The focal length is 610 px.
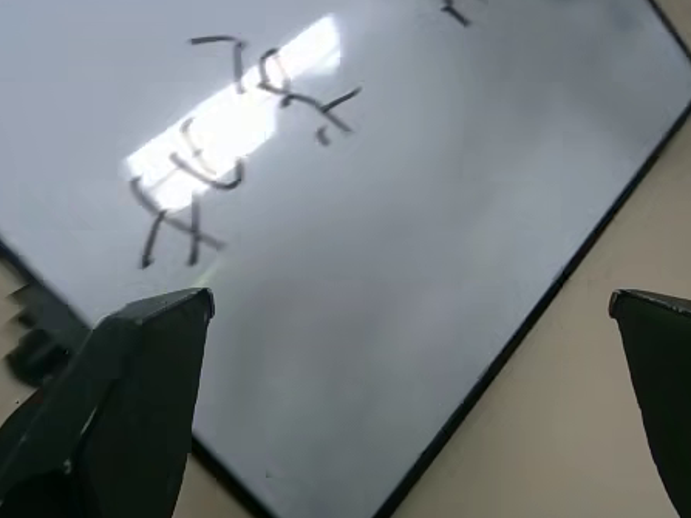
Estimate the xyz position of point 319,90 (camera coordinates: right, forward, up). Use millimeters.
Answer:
(-9, 208, 57)

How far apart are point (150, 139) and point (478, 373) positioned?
0.14 m

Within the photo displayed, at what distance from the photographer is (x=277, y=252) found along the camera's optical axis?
190 millimetres

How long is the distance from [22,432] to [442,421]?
17.1cm

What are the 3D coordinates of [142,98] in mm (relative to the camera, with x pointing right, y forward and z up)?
(-59, 180, 47)

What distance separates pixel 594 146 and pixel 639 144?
36 millimetres

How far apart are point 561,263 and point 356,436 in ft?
0.40

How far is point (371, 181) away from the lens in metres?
0.21

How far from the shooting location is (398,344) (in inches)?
8.18

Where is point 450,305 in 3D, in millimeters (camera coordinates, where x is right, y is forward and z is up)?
(38, 223, -17)

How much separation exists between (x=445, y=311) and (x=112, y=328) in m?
0.16

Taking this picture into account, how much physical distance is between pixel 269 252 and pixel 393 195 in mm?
53

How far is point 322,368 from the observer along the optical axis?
0.623 feet

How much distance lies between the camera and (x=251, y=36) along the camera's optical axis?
20.1 centimetres

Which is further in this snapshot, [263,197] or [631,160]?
[631,160]

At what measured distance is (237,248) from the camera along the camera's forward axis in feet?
0.60

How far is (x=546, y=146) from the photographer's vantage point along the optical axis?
259 mm

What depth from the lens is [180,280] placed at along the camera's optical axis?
6.81 inches

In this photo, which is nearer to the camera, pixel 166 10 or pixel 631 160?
pixel 166 10

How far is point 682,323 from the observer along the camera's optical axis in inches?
3.28
